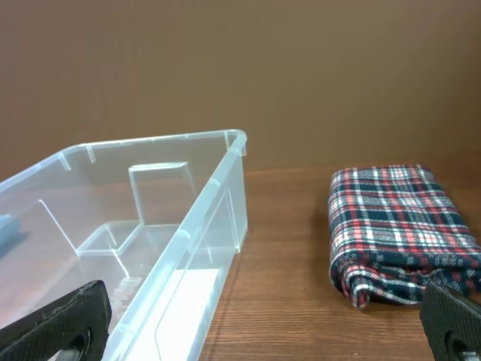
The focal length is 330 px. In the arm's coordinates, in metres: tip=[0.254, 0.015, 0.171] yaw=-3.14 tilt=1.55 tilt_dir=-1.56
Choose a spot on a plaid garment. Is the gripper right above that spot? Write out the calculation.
Plaid garment: at (403, 226)
Going straight down, the gripper lands: below the image
Error right in the image ~ 0.119 m
Error up in the image ~ 0.219 m
Image right, in the arm's axes = (cos(yaw), sin(yaw)) = (cos(-3.14), sin(-3.14)) = (-1.000, -0.002)
Image up, in the arm's axes = (-sin(yaw), cos(yaw)) = (0.002, -1.000)
Move = error right * image right + error up * image up = 0.119 * (-1.000, -0.002) + 0.219 * (0.002, -1.000) = (-0.119, -0.219) m
Target = tip + move = (0.254, 0.015) + (-0.119, -0.219) = (0.135, -0.204) m
Distance to move = sqrt((-0.119)**2 + (-0.219)**2) = 0.249 m
Lined up (within 0.02 m)? 0.249 >= 0.02, so no
